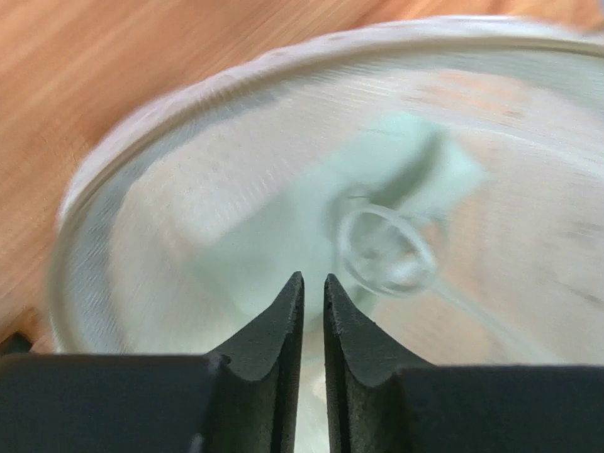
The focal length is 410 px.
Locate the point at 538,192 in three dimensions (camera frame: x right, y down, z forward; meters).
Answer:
(0.155, -0.022, 0.260)

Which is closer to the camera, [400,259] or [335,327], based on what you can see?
[335,327]

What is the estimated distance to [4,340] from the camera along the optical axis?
171 millimetres

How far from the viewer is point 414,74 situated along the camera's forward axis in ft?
0.760

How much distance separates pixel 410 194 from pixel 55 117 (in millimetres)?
178

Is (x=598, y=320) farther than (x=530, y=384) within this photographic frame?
Yes

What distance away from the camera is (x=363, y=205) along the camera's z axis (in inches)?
8.82

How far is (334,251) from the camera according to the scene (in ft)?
0.731

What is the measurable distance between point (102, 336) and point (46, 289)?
3.3 cm

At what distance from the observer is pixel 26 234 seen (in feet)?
0.556

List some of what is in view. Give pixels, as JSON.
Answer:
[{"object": "pale ring", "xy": [385, 250]}]

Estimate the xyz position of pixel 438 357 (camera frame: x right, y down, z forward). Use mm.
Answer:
(85, 81, 248)

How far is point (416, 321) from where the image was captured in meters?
0.247

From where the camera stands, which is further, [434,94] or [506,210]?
[506,210]

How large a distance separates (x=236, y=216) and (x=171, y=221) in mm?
31

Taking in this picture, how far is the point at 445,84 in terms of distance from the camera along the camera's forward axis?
0.781ft

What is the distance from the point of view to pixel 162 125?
7.35 inches
